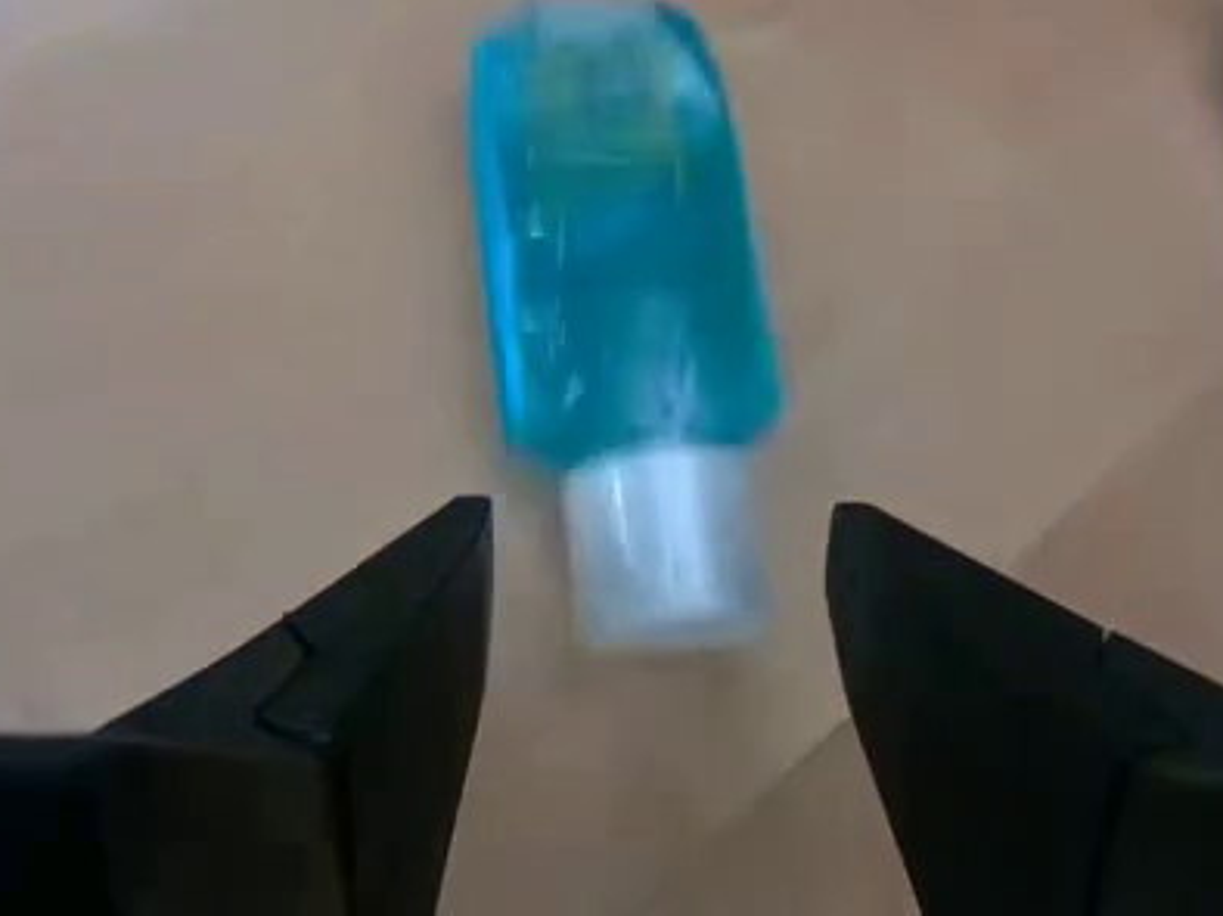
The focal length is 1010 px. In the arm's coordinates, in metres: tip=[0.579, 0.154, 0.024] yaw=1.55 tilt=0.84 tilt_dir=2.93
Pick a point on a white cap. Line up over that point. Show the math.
White cap: pixel (662, 516)
Where the gripper would land: (648, 551)
Error right in the picture ≈ 0.002 m
Error up in the picture ≈ 0.004 m
Picture right, in the arm's axes = (cos(yaw), sin(yaw)) = (cos(1.55), sin(1.55)) = (0.021, 1.000)
Picture up, in the arm's axes = (-sin(yaw), cos(yaw)) = (-1.000, 0.021)
Move = error right * picture right + error up * picture up = 0.002 * (0.021, 1.000) + 0.004 * (-1.000, 0.021) = (-0.004, 0.002) m
Target = tip + move = (0.579, 0.154) + (-0.004, 0.002) = (0.575, 0.156) m
Length of the move = sqrt((-0.004)^2 + 0.002^2) = 0.004 m
Lined up already (within 0.02 m)? 0.004 < 0.02, so yes
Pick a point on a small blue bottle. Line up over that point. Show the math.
Small blue bottle: pixel (628, 308)
Where the gripper would land: (648, 551)
Error right in the picture ≈ -0.002 m
Error up in the picture ≈ 0.030 m
Picture right, in the arm's axes = (cos(yaw), sin(yaw)) = (cos(1.55), sin(1.55)) = (0.021, 1.000)
Picture up, in the arm's axes = (-sin(yaw), cos(yaw)) = (-1.000, 0.021)
Move = error right * picture right + error up * picture up = -0.002 * (0.021, 1.000) + 0.030 * (-1.000, 0.021) = (-0.030, -0.001) m
Target = tip + move = (0.579, 0.154) + (-0.030, -0.001) = (0.549, 0.153) m
Length of the move = sqrt((-0.030)^2 + (-0.001)^2) = 0.030 m
Lined up already (within 0.02 m)? 0.030 >= 0.02, so no
